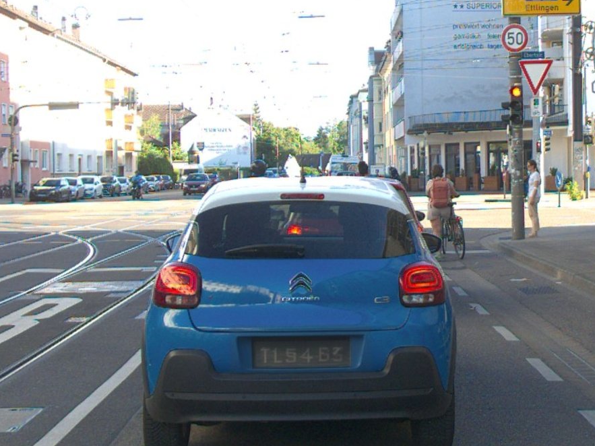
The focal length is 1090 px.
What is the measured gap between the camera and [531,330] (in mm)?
10765

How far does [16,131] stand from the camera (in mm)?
64374

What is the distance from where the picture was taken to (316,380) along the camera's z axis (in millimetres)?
5547

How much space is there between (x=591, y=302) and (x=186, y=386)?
7.91 metres

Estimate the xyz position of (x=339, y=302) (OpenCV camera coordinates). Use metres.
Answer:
(0.21, 0.38, 5.54)

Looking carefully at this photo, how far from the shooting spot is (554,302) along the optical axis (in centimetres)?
1265

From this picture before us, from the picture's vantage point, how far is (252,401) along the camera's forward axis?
5551 mm

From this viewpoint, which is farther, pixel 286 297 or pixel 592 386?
pixel 592 386

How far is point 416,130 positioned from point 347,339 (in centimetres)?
6704

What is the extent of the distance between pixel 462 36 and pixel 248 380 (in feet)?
229

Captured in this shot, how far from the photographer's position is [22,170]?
7804 cm

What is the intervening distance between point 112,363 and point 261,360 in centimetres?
388

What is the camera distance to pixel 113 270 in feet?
57.0

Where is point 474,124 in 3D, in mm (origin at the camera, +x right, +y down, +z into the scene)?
(11979, -6350, 73133)

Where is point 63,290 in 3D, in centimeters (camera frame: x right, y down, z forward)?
(-306, 83, 1483)

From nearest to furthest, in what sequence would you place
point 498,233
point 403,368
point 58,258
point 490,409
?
point 403,368
point 490,409
point 58,258
point 498,233

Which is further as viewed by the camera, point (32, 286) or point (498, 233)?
point (498, 233)

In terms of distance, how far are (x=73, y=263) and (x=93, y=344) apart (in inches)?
348

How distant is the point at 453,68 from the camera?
73.0 m

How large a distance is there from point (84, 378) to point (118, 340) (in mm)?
1704

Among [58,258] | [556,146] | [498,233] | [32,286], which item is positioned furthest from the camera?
[556,146]

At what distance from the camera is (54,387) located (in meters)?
8.10

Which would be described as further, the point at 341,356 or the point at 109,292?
the point at 109,292
